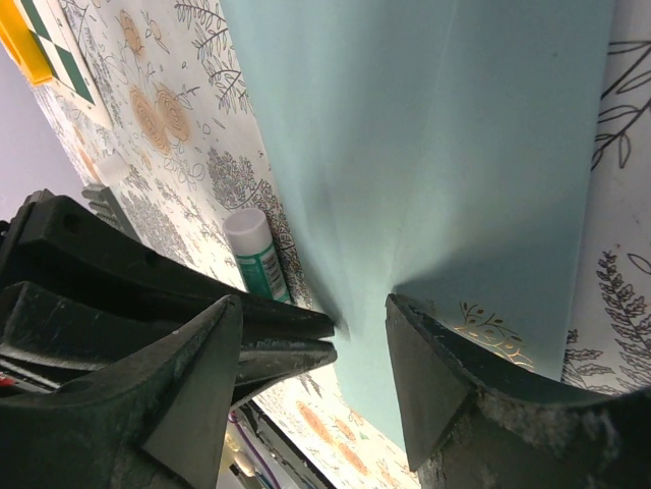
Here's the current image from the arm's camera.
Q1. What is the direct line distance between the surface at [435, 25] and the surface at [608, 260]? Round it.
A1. Approximately 6 cm

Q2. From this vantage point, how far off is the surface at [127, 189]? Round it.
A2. Approximately 39 cm

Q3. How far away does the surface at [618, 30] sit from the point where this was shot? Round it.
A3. Approximately 7 cm

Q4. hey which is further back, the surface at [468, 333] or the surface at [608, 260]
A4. The surface at [468, 333]

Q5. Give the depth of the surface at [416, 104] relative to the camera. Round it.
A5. Approximately 10 cm

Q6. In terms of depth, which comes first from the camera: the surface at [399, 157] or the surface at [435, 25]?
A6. The surface at [435, 25]

